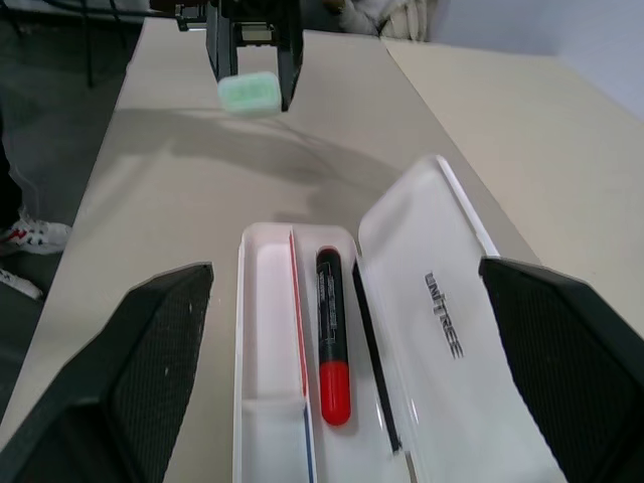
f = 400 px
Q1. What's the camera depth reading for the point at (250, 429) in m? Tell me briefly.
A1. Estimated at 0.235 meters.

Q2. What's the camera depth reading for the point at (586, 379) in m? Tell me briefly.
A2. Estimated at 0.064 meters.

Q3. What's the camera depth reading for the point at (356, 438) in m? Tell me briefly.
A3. Estimated at 0.240 meters.

